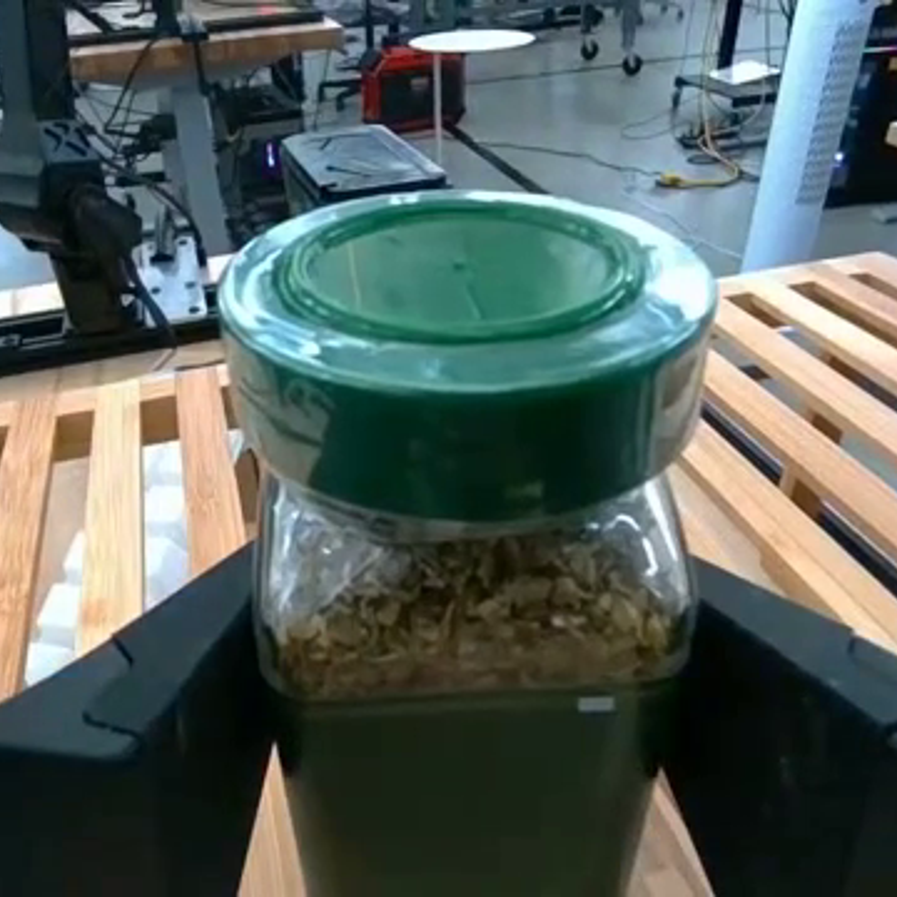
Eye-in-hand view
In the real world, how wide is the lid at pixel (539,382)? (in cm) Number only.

4.1

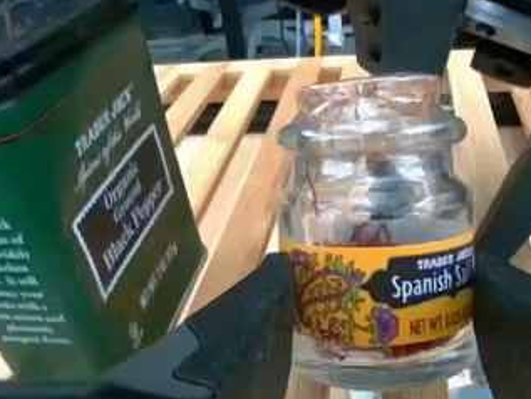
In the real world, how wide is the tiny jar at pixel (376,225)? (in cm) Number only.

3.5

